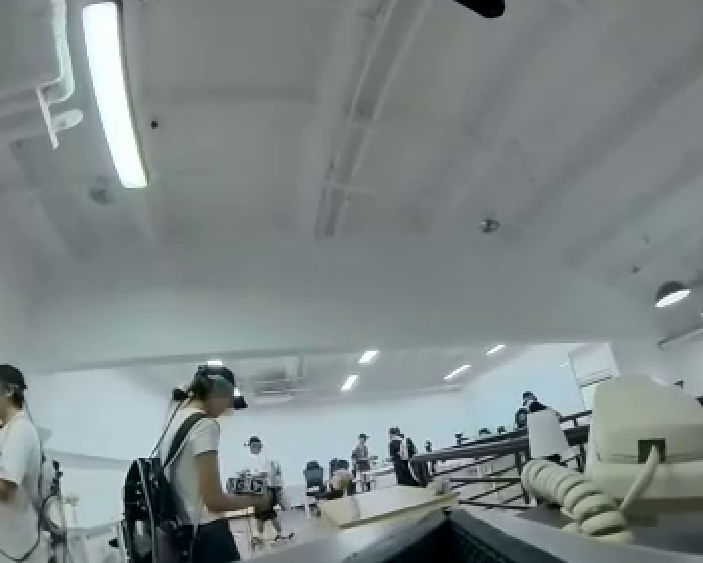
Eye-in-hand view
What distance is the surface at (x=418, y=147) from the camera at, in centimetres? The surface at (x=418, y=147) sits about 284.9 cm away.
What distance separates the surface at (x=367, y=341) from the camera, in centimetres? 302.1 cm.
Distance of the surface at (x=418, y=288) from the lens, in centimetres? About 347.1 cm from the camera.
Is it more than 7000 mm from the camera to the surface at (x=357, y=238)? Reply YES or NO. NO
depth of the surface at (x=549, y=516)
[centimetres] Depth: 64.1 cm.
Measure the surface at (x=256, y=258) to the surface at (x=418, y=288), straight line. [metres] Roughly 1.790 m in a straight line.
